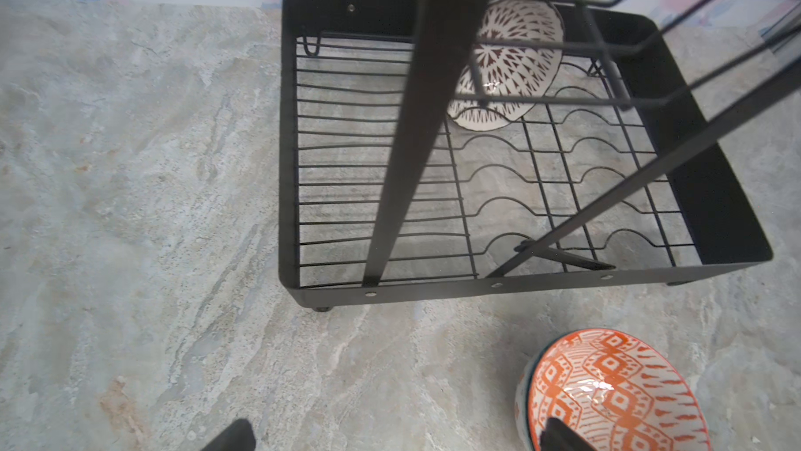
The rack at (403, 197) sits three inches from the gripper's fingertips.
